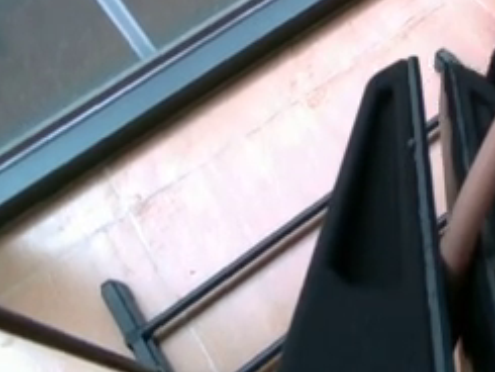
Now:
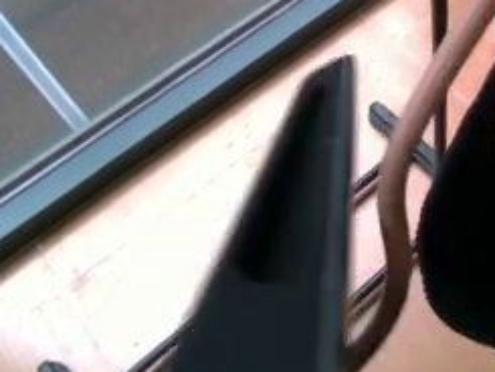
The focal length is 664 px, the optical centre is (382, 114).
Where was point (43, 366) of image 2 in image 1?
[106, 284]
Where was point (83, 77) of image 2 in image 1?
[152, 6]
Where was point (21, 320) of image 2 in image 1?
[87, 239]
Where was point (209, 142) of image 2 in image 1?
[272, 79]
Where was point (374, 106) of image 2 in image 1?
[440, 53]
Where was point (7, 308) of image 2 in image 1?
[74, 226]
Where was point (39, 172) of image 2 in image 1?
[107, 98]
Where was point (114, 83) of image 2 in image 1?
[181, 14]
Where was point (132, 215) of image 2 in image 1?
[194, 146]
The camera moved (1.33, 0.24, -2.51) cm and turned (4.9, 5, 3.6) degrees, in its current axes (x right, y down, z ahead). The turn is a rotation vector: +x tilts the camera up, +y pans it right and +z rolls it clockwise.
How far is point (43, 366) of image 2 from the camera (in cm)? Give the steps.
Match in image 1: (106, 284)
Lens distortion: small
Without the rotation = (106, 284) rotated by (-4.9, -5, -3.6) degrees = (40, 375)
Disparity in y = 375 - 366 = 9 px, too small to triangulate
Depth by eye ≈ 110.5 cm
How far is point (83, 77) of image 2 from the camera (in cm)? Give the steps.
Match in image 1: (152, 6)
Lens distortion: small
Without the rotation = (152, 6) rotated by (-4.9, -5, -3.6) degrees = (83, 78)
Disparity in y = 78 - 77 = 1 px, too small to triangulate
Depth by eye ≈ 124.5 cm
